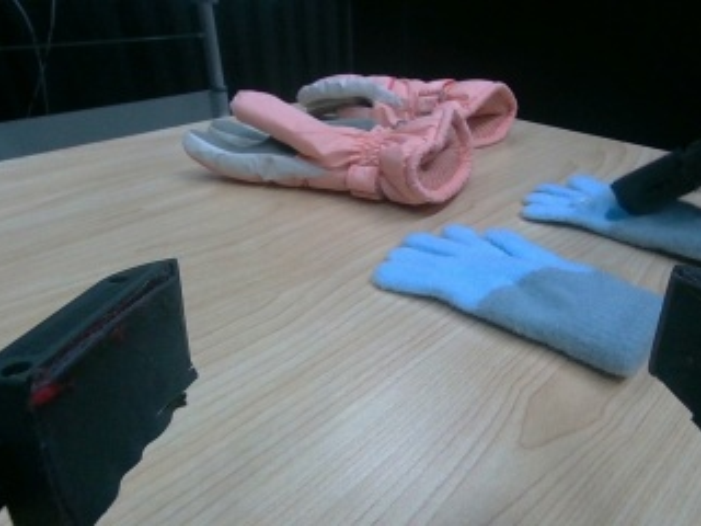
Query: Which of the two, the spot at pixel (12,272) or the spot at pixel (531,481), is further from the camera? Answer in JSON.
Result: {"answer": "spot at pixel (12,272)"}
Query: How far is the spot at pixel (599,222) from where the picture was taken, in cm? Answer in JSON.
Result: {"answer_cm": 27.7}
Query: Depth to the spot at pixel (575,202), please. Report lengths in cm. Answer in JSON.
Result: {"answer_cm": 30.1}
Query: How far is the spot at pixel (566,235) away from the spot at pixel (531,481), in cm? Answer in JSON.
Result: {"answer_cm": 17.6}
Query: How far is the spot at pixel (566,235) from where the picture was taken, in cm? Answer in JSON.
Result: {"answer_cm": 27.9}
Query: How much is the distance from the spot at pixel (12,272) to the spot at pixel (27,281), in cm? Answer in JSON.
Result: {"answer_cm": 1.6}
